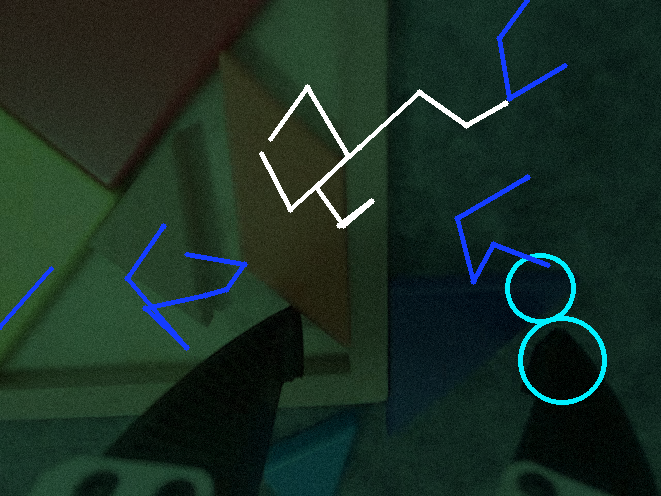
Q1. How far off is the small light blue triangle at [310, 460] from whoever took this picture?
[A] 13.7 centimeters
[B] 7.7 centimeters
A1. [A] 13.7 centimeters

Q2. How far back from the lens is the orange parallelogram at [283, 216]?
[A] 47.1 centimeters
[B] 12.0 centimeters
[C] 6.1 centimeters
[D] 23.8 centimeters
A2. [B] 12.0 centimeters

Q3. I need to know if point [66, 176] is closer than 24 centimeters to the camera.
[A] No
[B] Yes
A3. [B] Yes

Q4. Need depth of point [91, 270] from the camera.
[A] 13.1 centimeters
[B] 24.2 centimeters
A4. [A] 13.1 centimeters

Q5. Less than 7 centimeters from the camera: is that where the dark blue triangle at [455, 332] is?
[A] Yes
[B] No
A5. [B] No

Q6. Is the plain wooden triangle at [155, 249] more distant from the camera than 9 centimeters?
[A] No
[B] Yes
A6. [B] Yes

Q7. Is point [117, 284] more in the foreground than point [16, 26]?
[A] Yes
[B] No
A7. [B] No

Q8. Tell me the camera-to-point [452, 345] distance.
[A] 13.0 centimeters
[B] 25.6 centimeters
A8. [A] 13.0 centimeters

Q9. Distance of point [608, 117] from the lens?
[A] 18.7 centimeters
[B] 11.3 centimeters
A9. [B] 11.3 centimeters

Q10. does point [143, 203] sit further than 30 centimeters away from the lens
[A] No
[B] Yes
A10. [A] No

